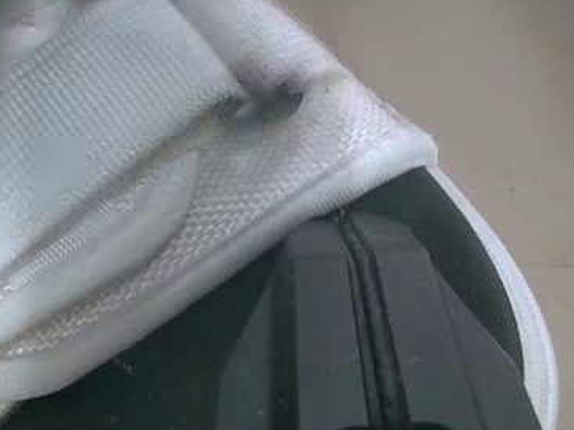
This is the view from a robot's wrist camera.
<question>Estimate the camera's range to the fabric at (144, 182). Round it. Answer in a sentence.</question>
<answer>Measured from the camera, the fabric at (144, 182) is 9cm away.</answer>
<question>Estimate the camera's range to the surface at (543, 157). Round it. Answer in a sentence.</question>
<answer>Measured from the camera, the surface at (543, 157) is 11cm away.</answer>
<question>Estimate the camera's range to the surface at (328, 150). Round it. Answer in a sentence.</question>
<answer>Measured from the camera, the surface at (328, 150) is 10cm away.</answer>
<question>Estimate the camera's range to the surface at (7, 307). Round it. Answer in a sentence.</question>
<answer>Measured from the camera, the surface at (7, 307) is 9cm away.</answer>
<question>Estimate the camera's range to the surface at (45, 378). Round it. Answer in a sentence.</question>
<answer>Measured from the camera, the surface at (45, 378) is 10cm away.</answer>
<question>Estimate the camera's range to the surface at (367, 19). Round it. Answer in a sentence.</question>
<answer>Measured from the camera, the surface at (367, 19) is 15cm away.</answer>
